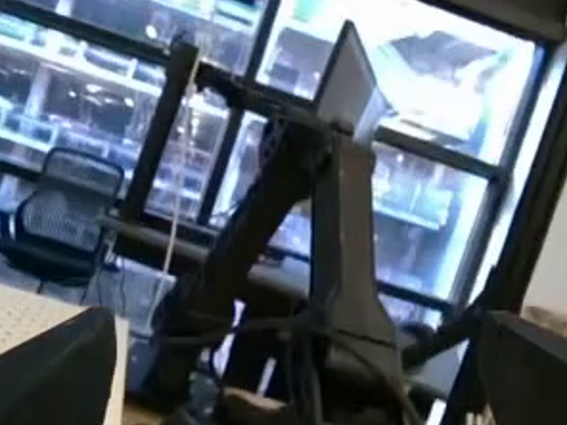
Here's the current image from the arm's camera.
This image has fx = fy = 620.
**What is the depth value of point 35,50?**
3.360 meters

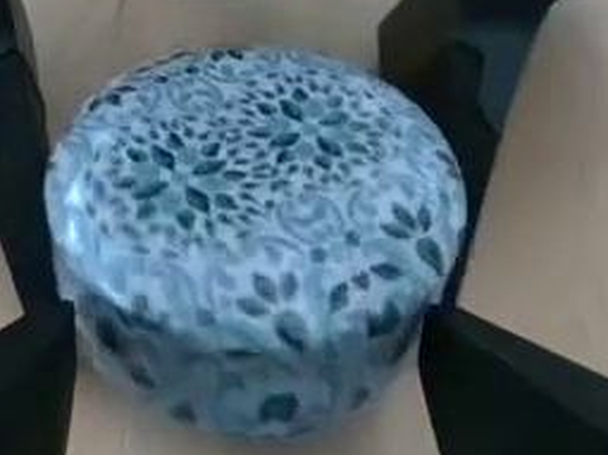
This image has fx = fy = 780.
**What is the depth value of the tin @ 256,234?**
0.103 meters

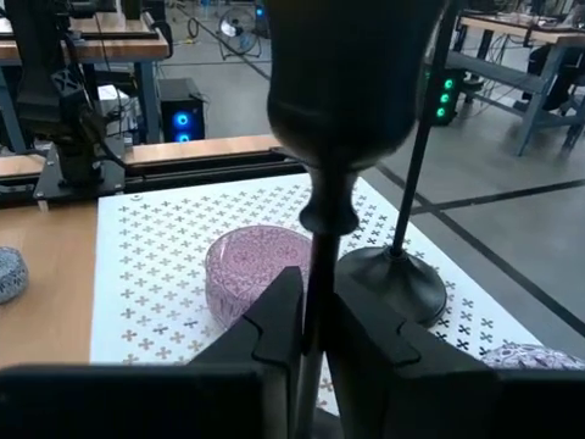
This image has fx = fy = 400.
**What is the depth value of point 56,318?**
0.394 meters

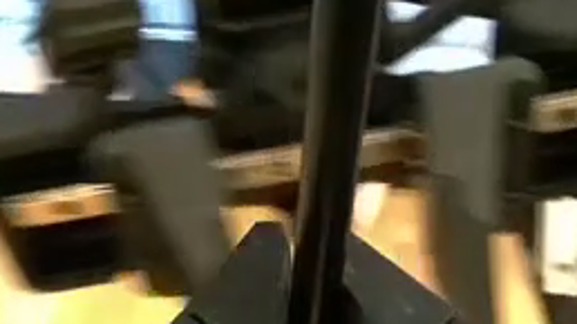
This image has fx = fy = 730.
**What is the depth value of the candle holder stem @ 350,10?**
0.066 meters

